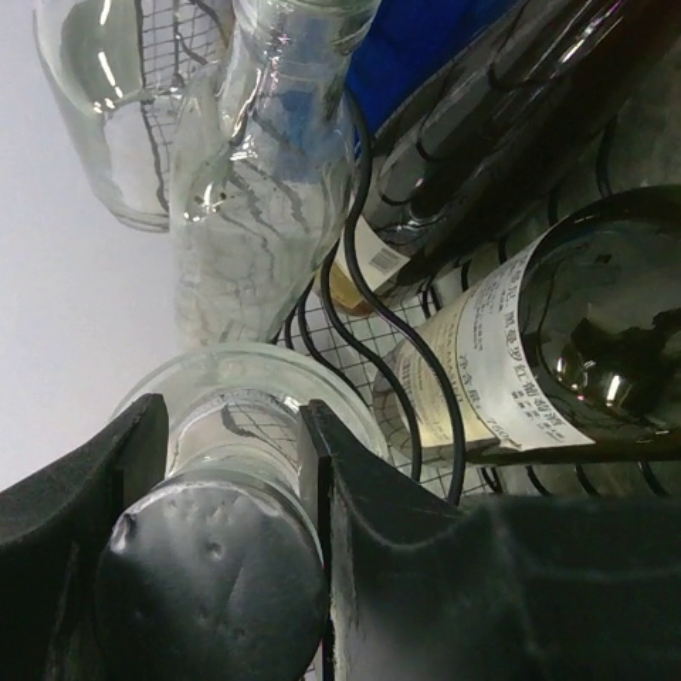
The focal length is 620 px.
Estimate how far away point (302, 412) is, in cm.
13.3
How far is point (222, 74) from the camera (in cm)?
15.7
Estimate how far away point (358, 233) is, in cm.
27.9
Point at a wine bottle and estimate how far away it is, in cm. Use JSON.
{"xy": [633, 348], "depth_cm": 14.9}
